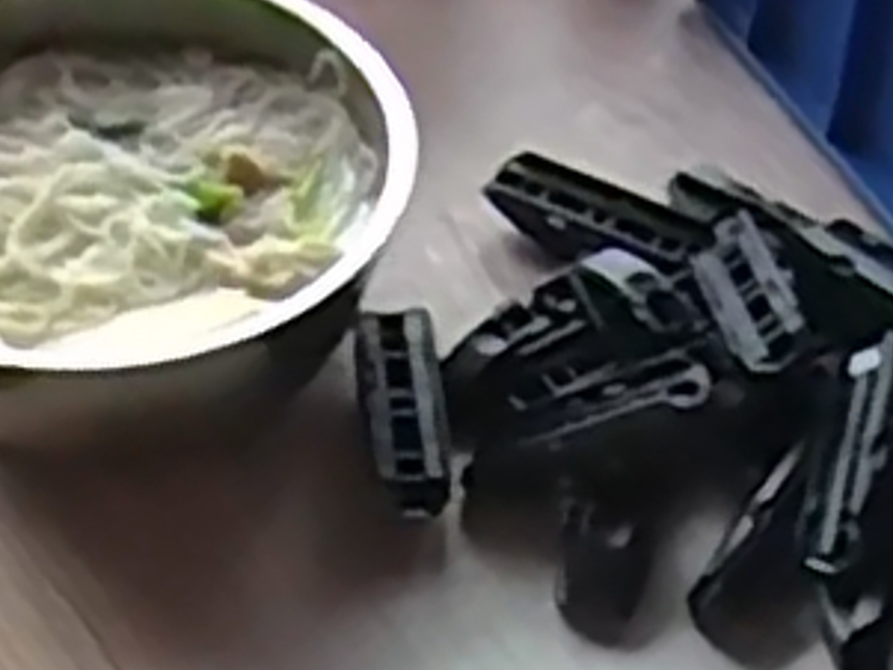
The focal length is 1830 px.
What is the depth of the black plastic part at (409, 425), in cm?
49.6
